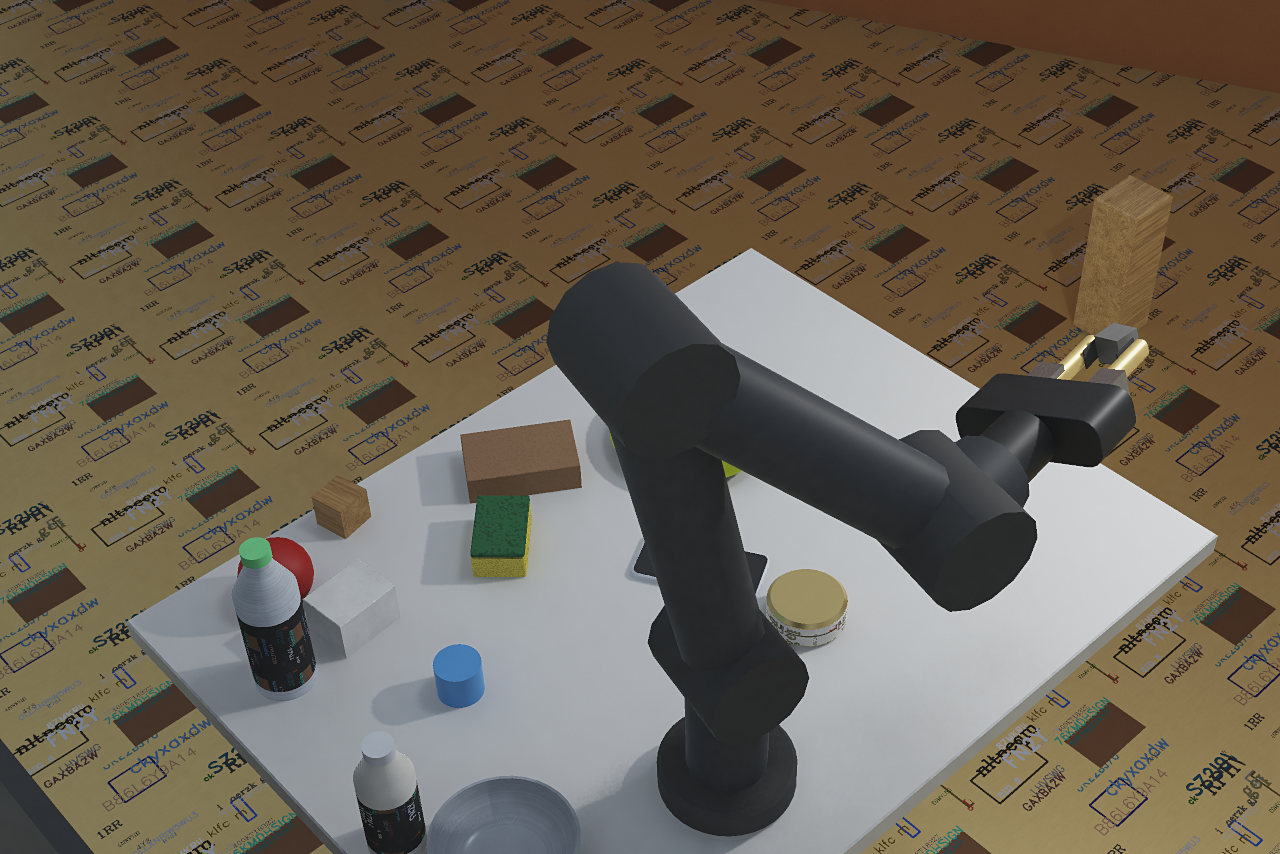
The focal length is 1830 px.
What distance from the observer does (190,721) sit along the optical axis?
9.416 ft

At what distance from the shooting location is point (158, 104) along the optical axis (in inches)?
164.58

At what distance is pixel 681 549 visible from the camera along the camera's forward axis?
148.2 cm

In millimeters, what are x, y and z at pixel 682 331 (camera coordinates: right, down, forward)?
(31, -69, 1317)

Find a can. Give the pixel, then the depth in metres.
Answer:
(807, 607), 1.906 metres

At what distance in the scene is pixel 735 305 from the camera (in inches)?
91.74

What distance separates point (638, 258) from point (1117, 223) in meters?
0.956

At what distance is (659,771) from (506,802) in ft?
0.493

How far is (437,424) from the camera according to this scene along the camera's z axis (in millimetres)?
3359

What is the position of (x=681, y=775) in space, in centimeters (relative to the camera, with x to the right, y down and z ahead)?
(4.0, 33.4, 175.4)

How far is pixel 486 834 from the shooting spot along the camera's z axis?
1.748 meters

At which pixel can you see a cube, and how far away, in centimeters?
(1113, 341), 166.8 centimeters

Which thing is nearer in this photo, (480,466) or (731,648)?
(731,648)

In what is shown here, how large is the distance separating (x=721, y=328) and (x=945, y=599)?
2.880ft

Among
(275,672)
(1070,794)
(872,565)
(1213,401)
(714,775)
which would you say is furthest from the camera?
(1213,401)

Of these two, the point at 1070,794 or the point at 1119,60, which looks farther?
the point at 1119,60

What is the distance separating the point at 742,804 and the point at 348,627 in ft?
1.500

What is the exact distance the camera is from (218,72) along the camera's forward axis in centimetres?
427.4

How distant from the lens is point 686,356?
131.0cm
